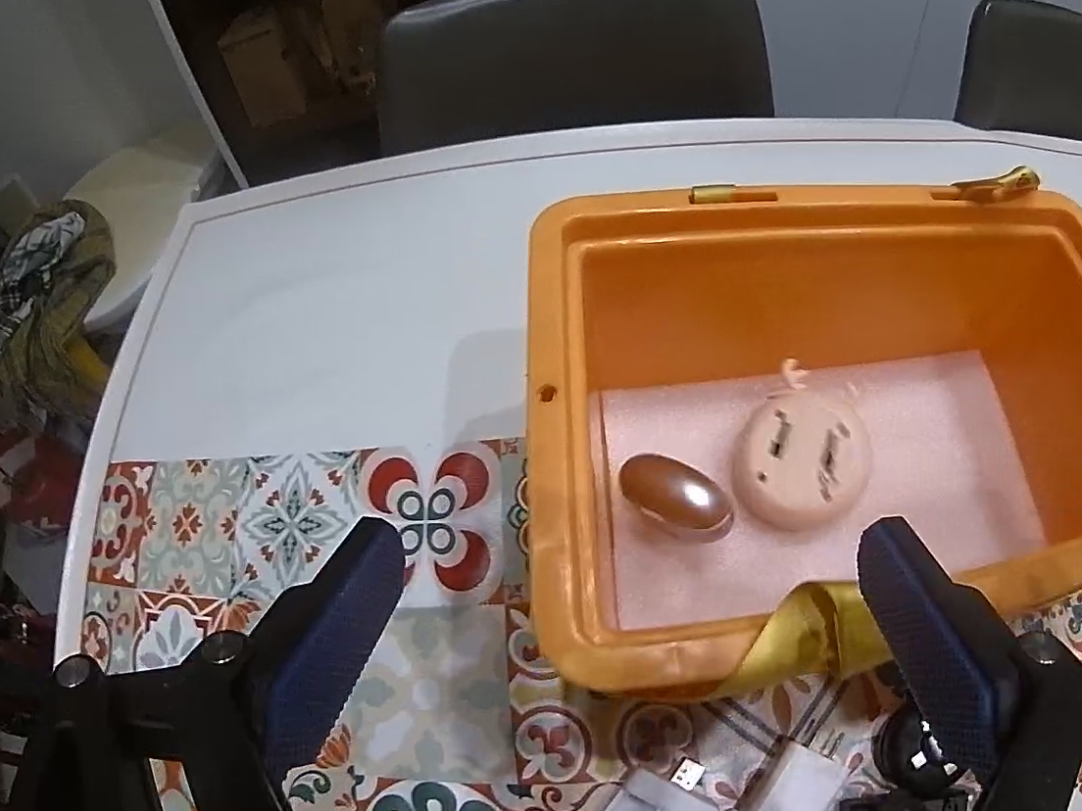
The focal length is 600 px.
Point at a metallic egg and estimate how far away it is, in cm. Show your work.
Pixel: (673, 497)
Endpoints: (624, 463), (729, 528)
Size in the image = √((729 − 624)² + (528 − 463)²) = 123 px
Physical size ≈ 6.1 cm
Depth = focal length × physical size ÷ size in the image = 600 × 6.1 ÷ 123 = 29.8 cm
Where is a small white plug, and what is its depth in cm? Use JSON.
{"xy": [795, 786], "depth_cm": 22.3}
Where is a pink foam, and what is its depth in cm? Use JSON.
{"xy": [932, 476], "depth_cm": 31.8}
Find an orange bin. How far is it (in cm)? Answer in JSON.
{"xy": [554, 318], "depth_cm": 22.0}
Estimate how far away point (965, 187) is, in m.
0.254
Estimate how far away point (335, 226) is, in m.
0.463
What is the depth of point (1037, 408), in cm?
29.9
